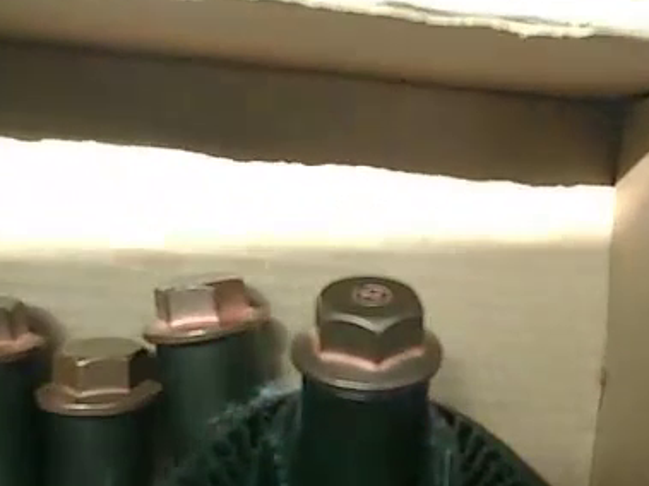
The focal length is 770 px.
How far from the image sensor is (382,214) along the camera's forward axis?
14.8 centimetres

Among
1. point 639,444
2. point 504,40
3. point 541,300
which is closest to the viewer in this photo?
point 504,40

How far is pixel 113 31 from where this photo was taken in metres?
0.129

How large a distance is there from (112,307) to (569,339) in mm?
88

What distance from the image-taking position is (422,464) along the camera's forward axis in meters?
0.113

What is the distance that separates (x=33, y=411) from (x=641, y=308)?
0.108 m

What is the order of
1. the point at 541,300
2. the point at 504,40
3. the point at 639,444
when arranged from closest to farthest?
the point at 504,40 < the point at 639,444 < the point at 541,300

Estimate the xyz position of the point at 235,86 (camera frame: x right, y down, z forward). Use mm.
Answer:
(-16, -29, 148)

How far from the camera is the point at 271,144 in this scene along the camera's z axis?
0.148 m

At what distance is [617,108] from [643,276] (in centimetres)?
3.4

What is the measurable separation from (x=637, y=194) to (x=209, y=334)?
0.079 metres

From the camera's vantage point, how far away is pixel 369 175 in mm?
148

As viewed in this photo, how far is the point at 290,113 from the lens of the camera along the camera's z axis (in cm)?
14.8

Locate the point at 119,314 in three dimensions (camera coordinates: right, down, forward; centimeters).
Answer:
(-3.9, 1.4, 15.1)

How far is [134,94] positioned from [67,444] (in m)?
0.064

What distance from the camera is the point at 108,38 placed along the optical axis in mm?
136

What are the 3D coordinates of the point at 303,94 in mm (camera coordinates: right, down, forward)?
(-4, -28, 148)

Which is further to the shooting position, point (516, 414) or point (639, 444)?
point (516, 414)

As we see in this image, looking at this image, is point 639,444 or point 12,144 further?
point 12,144

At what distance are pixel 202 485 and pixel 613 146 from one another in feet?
0.321

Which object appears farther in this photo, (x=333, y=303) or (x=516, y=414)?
(x=516, y=414)

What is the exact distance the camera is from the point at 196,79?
0.148m

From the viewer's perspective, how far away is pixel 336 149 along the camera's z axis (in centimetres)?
14.8
